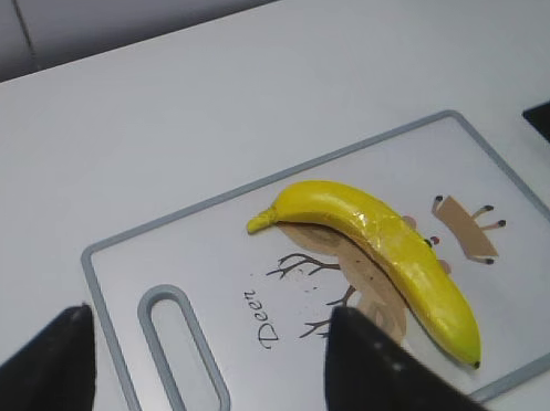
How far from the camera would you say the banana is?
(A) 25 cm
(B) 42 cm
B
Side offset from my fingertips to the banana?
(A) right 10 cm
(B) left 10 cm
A
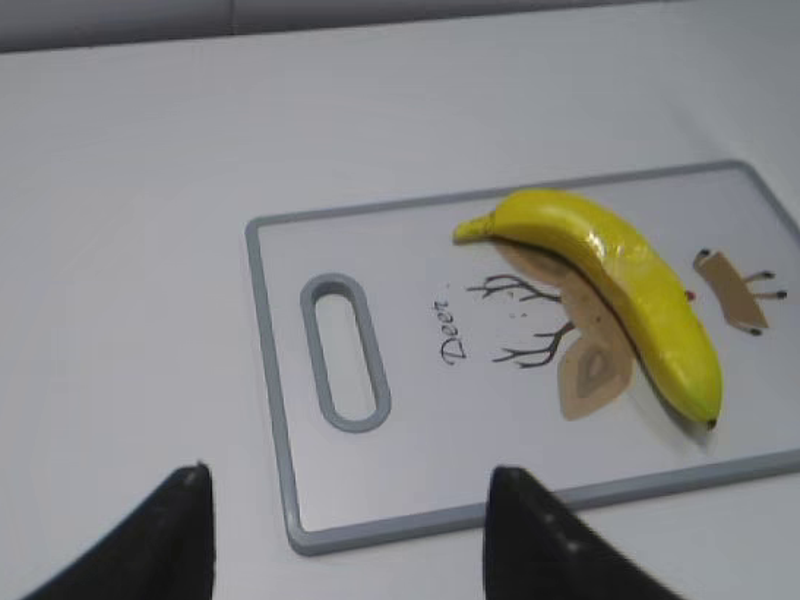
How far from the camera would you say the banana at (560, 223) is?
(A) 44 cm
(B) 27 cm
A
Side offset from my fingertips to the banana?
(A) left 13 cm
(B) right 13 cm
B
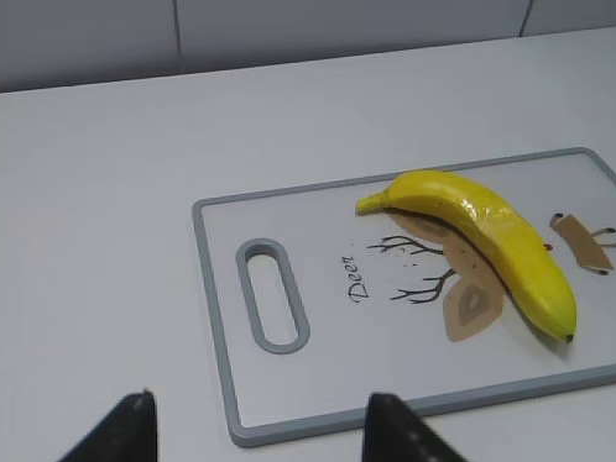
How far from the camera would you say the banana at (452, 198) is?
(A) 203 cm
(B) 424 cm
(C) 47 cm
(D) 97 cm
C
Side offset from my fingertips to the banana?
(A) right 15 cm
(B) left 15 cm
A
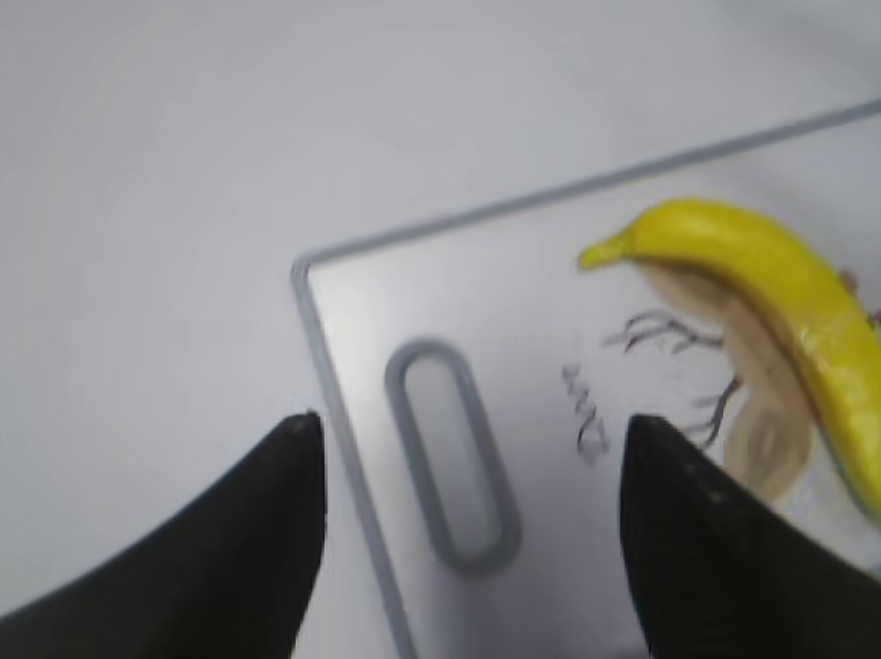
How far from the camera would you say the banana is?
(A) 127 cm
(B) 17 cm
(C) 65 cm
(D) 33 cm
D
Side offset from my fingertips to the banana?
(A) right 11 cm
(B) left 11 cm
A
